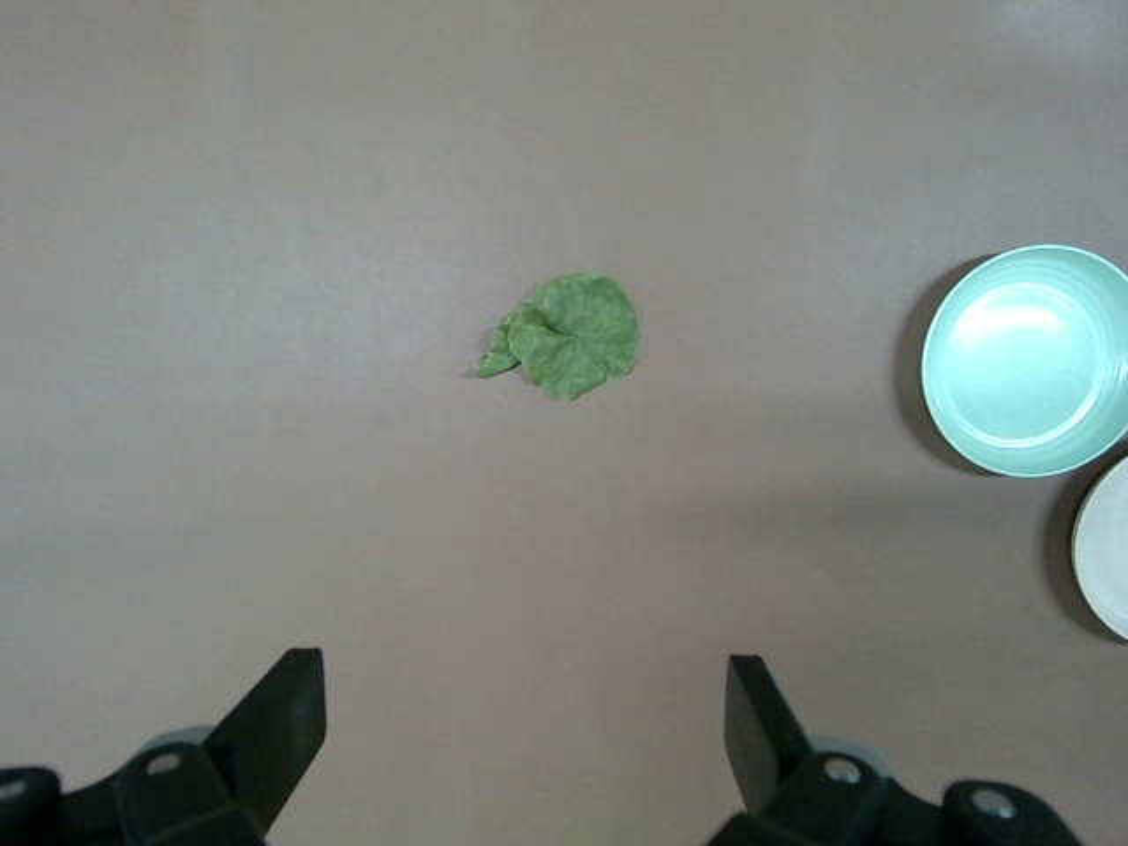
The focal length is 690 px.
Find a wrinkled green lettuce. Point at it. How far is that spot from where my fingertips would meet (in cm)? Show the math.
Where the fingertips would meet: at (526, 688), depth ~ 16.4 cm
Wrinkled green lettuce: at (566, 333), depth ~ 60.2 cm
Forward = object depth - fingertip depth = 60.2 - 16.4 = 43.8 cm
Right of the fingertips ~ 0.8 cm
Down from the fingertips ~ -14.7 cm
Distance = sqrt(forward**2 + right**2 + down**2) = sqrt(43.8**2 + 0.8**2 + (-14.7)**2) = 46.2 cm
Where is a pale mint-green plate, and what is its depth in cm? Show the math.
Location: (1028, 360)
Opposite edges: (1024, 247), (1024, 476)
Size in pixels = 476 - 247 = 229 px
Actual size ~ 19.7 cm
Distance from the camera = focal length * actual size / size in pixels = 690 * 19.7 / 229 = 59.4 cm
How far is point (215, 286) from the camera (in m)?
0.611
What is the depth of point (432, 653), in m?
0.648
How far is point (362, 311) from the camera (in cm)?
61.1
